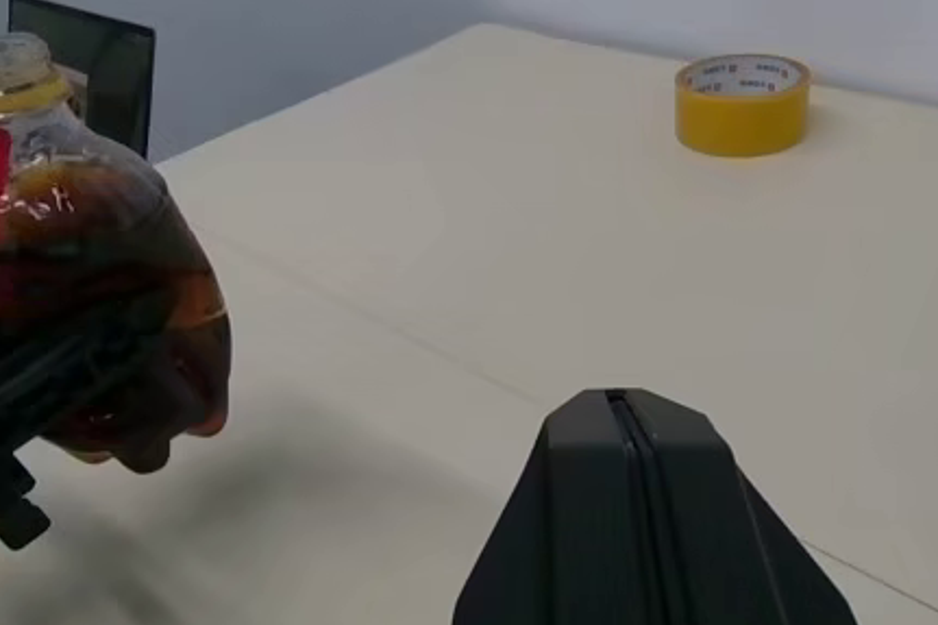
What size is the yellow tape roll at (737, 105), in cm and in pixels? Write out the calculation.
True size ~ 8.1 cm
Opposite edges: (677, 105), (806, 105)
Size in pixels = 806 - 677 = 129 px
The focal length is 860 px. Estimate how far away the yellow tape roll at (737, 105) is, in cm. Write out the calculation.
Depth = focal length * true size / size in pixels = 860 * 8.1 / 129 = 54.0 cm
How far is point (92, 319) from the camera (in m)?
0.264
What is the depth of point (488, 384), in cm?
39.7
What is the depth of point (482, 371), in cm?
40.5
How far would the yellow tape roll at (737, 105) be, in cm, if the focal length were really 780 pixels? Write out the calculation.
Depth = focal length * true size / size in pixels = 780 * 8.1 / 129 = 49.0 cm
